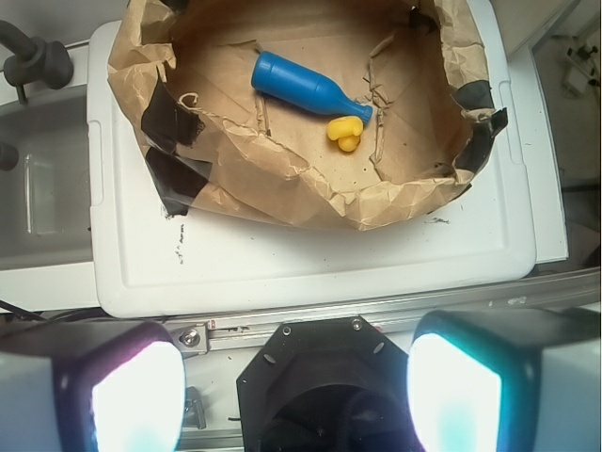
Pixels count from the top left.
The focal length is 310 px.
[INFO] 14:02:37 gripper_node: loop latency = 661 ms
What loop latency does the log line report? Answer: 661 ms
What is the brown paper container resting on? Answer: a white plastic surface
is the camera less than 5.4 inches away from the spot at [395, 314]
(Y/N) Answer: N
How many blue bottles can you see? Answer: There is one blue bottle.
Is the grey sink at [43, 179] out past 20 inches from the camera? (Y/N) Answer: N
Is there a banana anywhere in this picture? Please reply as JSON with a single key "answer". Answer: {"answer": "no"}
